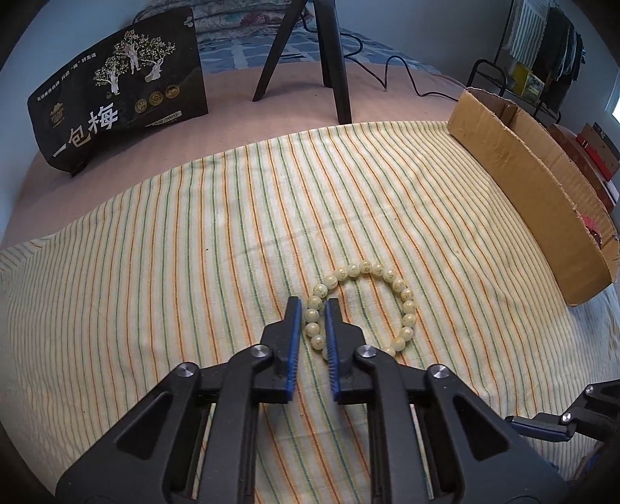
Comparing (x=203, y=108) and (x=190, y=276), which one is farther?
(x=203, y=108)

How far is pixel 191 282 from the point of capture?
0.126 metres

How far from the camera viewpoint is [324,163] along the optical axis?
182 mm

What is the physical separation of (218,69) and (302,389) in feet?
1.745

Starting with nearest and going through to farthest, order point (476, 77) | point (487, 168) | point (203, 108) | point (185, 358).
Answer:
point (185, 358) < point (487, 168) < point (203, 108) < point (476, 77)

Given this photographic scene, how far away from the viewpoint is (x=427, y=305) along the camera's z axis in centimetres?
12.5

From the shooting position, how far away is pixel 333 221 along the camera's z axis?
15.3 cm

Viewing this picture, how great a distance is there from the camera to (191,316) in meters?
0.115

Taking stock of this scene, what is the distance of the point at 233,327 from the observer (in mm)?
114

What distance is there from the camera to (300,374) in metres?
0.103

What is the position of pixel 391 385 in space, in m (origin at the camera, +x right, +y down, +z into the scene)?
(0.024, 0.042, 0.060)

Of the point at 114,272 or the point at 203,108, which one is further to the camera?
the point at 203,108

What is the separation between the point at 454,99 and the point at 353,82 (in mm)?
202

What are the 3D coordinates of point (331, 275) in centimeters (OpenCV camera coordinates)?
(1.2, 1.7, 13.0)

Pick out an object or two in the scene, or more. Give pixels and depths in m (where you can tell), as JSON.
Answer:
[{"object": "black printed bag", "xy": [120, 97]}, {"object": "pale green bead bracelet", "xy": [407, 306]}, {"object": "striped cloth", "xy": [193, 248], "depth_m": 0.137}, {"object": "tripod", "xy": [333, 58], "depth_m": 0.189}]

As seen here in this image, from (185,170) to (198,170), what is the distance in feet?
0.043

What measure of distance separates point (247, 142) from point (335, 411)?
21.5cm

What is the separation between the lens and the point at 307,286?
0.128m
